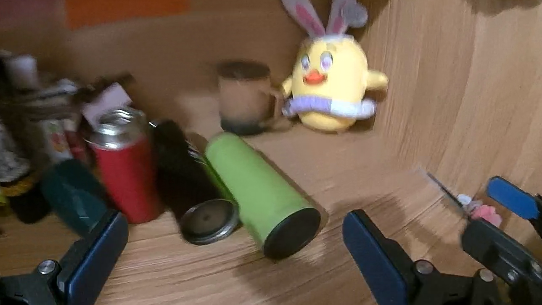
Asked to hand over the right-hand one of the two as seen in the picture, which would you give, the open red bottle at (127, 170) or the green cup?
The green cup.
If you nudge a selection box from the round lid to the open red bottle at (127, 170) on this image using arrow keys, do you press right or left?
Left.
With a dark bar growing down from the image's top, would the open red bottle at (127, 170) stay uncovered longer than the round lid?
No.
